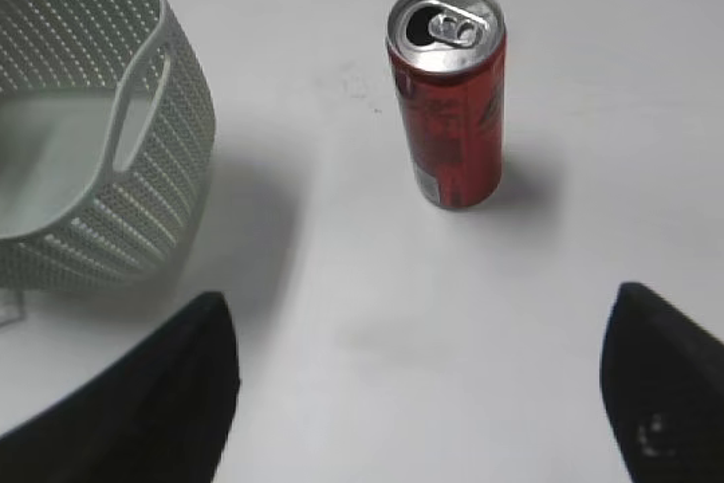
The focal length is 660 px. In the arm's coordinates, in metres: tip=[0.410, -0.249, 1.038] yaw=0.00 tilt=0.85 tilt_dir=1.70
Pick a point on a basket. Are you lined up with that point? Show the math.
Basket: at (81, 86)
Spot straight below the gripper: (487, 437)
Offset right in the picture: about -0.230 m
Offset up in the picture: about 0.202 m
Picture right, in the arm's axes = (cos(yaw), sin(yaw)) = (cos(0.00), sin(0.00)) = (1.000, 0.000)
Picture up, in the arm's axes = (-sin(yaw), cos(yaw)) = (0.000, 1.000)
Move = offset right * picture right + offset up * picture up = -0.230 * (1.000, 0.000) + 0.202 * (0.000, 1.000) = (-0.230, 0.202) m
Target = tip + move = (0.410, -0.249) + (-0.230, 0.202) = (0.180, -0.047) m
Length of the move = sqrt((-0.230)^2 + 0.202^2) = 0.306 m
Lined up (within 0.02 m)? 0.306 >= 0.02, so no
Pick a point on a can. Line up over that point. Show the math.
Can: at (447, 24)
Spot straight below the gripper: (487, 437)
Offset right in the picture: about -0.002 m
Offset up in the picture: about 0.160 m
Picture right, in the arm's axes = (cos(yaw), sin(yaw)) = (cos(0.00), sin(0.00)) = (1.000, 0.000)
Picture up, in the arm's axes = (-sin(yaw), cos(yaw)) = (0.000, 1.000)
Move = offset right * picture right + offset up * picture up = -0.002 * (1.000, 0.000) + 0.160 * (0.000, 1.000) = (-0.002, 0.160) m
Target = tip + move = (0.410, -0.249) + (-0.002, 0.160) = (0.408, -0.089) m
Length of the move = sqrt((-0.002)^2 + 0.160^2) = 0.160 m
Lined up already (within 0.02 m)? 0.160 >= 0.02, so no
